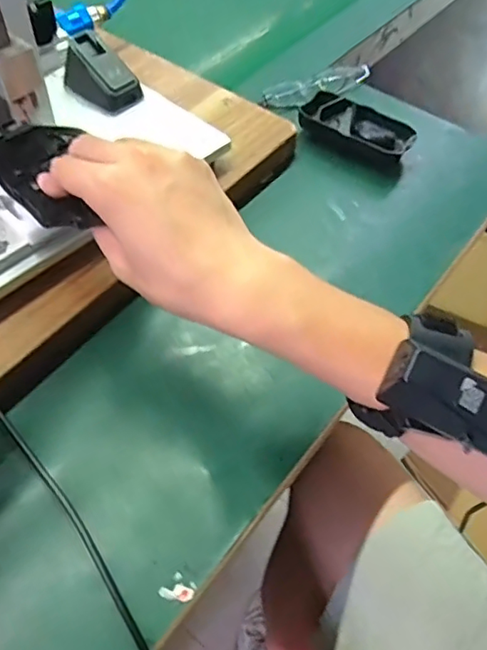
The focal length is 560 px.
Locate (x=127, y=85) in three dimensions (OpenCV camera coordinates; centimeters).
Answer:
(-10.0, -20.6, 48.9)

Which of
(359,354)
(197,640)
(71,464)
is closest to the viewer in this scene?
(359,354)

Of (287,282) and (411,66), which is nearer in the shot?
(287,282)

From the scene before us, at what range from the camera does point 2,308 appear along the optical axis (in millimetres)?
382

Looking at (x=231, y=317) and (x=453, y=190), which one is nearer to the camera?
(x=231, y=317)

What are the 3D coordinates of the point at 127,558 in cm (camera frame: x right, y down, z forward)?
(-6.8, 13.7, 32.1)

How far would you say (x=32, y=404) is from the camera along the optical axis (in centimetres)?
42.7

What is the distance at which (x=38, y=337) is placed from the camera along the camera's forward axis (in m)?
0.379

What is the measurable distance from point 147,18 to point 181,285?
1137 millimetres

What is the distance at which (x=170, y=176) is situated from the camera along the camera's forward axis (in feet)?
1.003

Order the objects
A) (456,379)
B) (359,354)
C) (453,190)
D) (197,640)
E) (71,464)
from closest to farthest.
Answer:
(456,379) → (359,354) → (71,464) → (453,190) → (197,640)

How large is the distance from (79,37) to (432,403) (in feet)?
1.415

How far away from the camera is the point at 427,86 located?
3.950 ft

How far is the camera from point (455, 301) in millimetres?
1268

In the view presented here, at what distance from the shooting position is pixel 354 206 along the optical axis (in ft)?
1.691

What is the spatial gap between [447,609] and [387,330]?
0.942 feet

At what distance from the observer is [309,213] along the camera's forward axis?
0.512m

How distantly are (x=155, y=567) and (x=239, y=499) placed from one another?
6.6 cm

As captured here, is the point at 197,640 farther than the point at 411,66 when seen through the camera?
No

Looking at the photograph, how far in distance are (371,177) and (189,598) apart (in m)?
0.405

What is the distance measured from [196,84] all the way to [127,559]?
0.451 metres

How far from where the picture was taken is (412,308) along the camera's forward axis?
1.513 ft

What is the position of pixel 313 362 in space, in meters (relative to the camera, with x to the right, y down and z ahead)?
(0.037, 0.020, 0.299)
